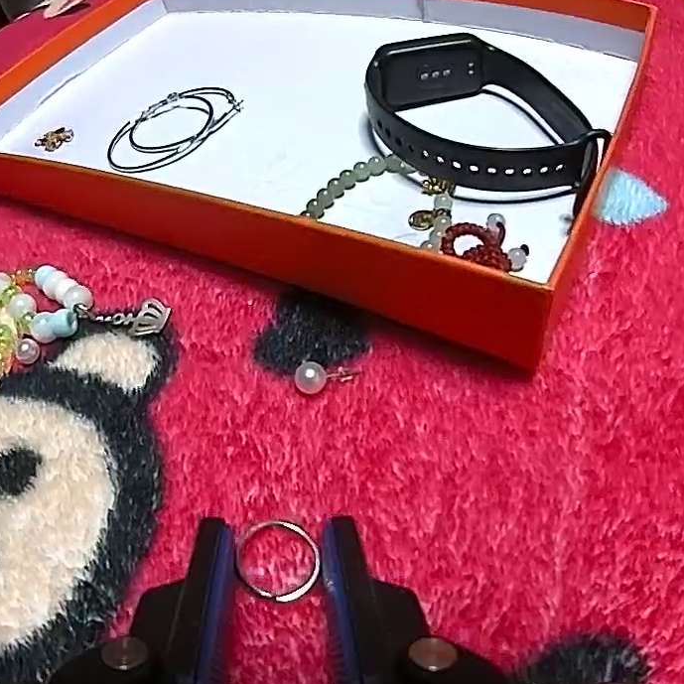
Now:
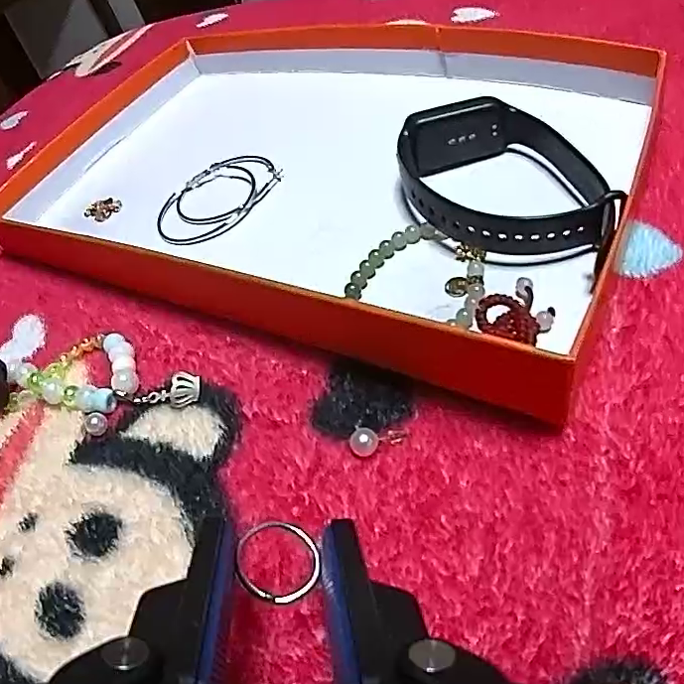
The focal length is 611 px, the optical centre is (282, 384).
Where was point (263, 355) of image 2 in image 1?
[207, 284]
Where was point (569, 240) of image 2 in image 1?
[546, 179]
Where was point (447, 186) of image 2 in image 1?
[417, 117]
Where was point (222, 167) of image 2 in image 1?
[181, 97]
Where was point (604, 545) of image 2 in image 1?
[577, 505]
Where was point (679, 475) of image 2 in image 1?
[661, 432]
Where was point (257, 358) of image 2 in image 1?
[200, 287]
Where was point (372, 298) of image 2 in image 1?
[331, 221]
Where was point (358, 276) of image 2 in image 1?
[315, 205]
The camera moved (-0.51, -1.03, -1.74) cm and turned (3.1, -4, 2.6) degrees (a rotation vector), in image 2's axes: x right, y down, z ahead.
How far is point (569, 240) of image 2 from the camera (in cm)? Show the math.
Same point in image 1: (546, 179)
Lens distortion: too large to triangulate
Depth by eye ≈ 17.9 cm
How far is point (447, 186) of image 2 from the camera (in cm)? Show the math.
Same point in image 1: (417, 117)
Lens distortion: too large to triangulate
Depth by eye ≈ 22.7 cm
